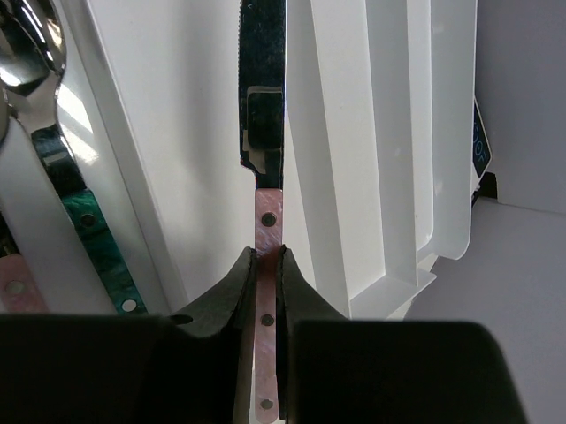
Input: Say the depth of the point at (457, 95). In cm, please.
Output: 28.2cm
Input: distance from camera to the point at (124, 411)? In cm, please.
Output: 3.2cm
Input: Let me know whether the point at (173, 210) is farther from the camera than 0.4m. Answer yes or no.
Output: No
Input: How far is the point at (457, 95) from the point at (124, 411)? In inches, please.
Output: 12.6in
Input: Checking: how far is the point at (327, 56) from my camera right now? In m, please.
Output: 0.218m
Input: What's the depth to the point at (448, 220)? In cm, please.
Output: 32.9cm
